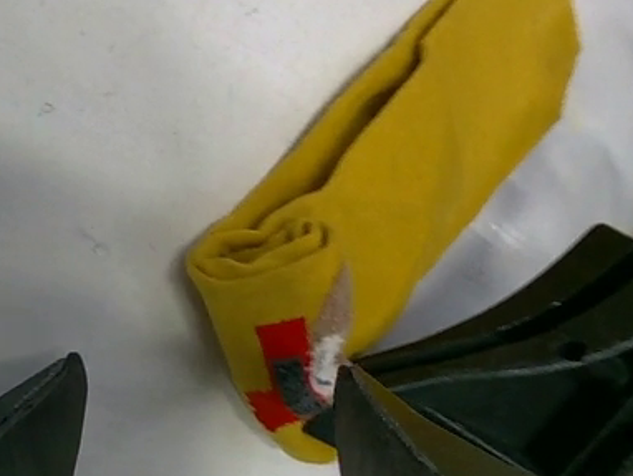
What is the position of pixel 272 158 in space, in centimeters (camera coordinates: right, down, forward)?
(-1.3, -2.2, 18.7)

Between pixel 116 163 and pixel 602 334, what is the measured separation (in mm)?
146

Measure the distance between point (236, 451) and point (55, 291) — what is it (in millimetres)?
88

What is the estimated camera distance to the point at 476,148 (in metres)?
0.240

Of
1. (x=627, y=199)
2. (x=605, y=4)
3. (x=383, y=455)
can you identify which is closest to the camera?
(x=383, y=455)

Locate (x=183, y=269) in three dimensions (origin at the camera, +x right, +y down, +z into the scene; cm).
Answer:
(-3.6, 0.8, 17.0)

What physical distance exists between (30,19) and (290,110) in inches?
3.10

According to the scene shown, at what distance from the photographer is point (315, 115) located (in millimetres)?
197

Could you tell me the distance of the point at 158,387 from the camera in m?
0.172

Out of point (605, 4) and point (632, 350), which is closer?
point (632, 350)

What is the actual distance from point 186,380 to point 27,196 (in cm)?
7.2

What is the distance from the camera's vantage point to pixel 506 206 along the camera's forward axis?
0.990ft

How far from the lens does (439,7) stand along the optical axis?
223mm

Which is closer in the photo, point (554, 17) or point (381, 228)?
point (381, 228)

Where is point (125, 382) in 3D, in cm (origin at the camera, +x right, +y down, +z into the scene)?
(-5.0, 3.8, 16.3)

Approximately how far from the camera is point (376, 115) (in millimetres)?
197

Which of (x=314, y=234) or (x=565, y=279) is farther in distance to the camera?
(x=565, y=279)

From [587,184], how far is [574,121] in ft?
0.155

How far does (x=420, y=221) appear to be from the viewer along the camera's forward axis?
21.3 centimetres

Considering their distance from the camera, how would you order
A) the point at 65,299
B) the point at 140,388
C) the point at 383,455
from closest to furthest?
the point at 383,455, the point at 65,299, the point at 140,388

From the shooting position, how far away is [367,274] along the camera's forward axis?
0.654ft

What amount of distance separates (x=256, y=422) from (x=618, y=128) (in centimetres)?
27.8

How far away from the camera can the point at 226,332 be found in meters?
0.168
